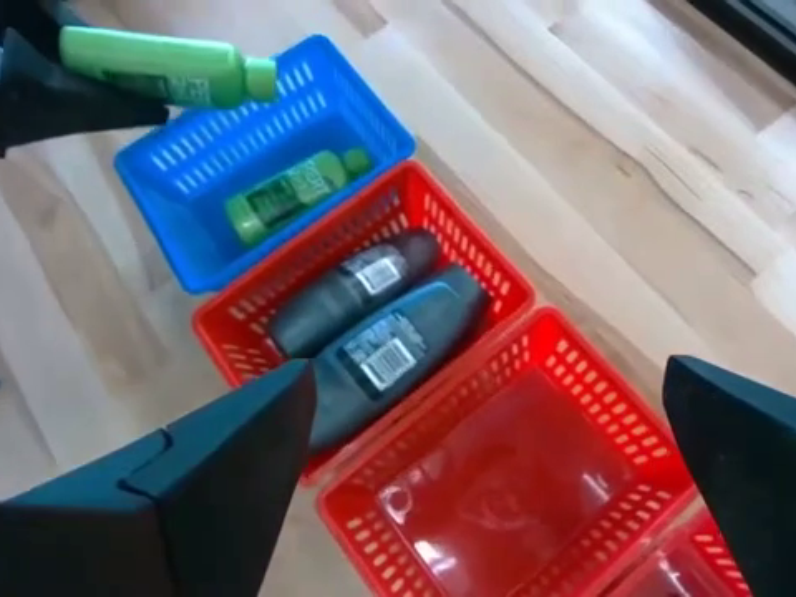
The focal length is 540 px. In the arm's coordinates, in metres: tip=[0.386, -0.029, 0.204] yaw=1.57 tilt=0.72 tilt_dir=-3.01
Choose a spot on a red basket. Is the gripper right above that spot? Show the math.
Red basket: at (518, 490)
Going straight down, the gripper lands at: (515, 458)
Gap right in the image ~ 0.001 m
Gap up in the image ~ -0.017 m
Image right, in the arm's axes = (cos(yaw), sin(yaw)) = (cos(1.57), sin(1.57)) = (0.001, 1.000)
Image up, in the arm's axes = (-sin(yaw), cos(yaw)) = (-1.000, 0.001)
Move = gap right * image right + gap up * image up = 0.001 * (0.001, 1.000) + (-0.017) * (-1.000, 0.001) = (0.017, 0.001) m
Target = tip + move = (0.386, -0.029) + (0.017, 0.001) = (0.403, -0.028) m
Length of the move = sqrt(0.017**2 + 0.001**2) = 0.017 m
Lined up (within 0.02 m)? 0.017 < 0.02, so yes
